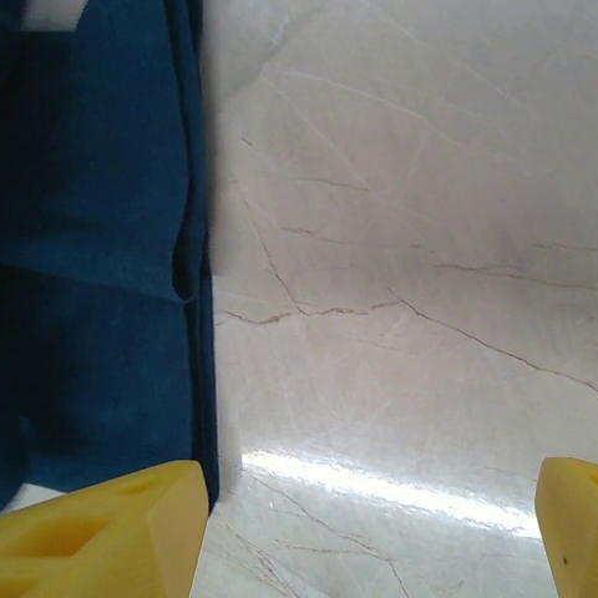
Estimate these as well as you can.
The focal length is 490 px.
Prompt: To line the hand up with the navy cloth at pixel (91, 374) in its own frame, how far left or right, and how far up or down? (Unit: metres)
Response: left: 0.110; down: 0.040

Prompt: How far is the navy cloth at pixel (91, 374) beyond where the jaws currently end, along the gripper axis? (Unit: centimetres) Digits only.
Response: 9.4

